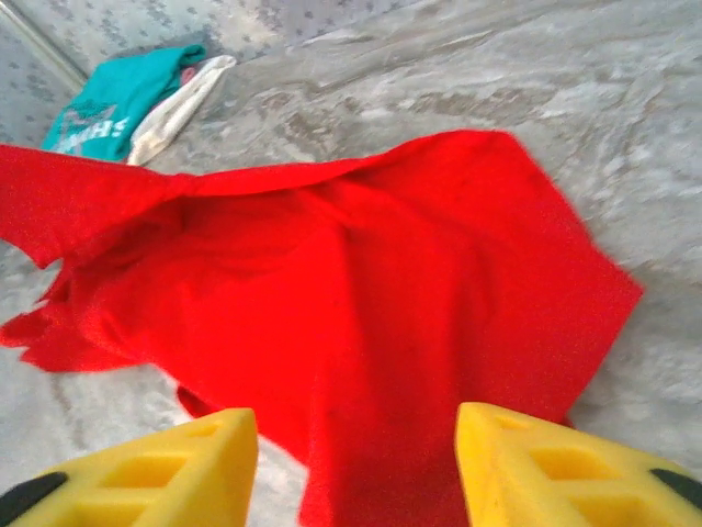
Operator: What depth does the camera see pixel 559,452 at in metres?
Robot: Close to 0.071 m.
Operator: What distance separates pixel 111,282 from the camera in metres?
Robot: Roughly 0.374 m.
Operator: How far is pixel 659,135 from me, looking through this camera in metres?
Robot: Depth: 0.259 m.
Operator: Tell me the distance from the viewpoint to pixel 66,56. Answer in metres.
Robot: 0.766 m, roughly.
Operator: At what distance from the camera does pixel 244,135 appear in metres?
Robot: Looks like 0.503 m.
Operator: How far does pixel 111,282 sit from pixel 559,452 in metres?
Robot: Roughly 0.391 m in a straight line.
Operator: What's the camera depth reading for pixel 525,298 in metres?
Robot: Estimated at 0.234 m.
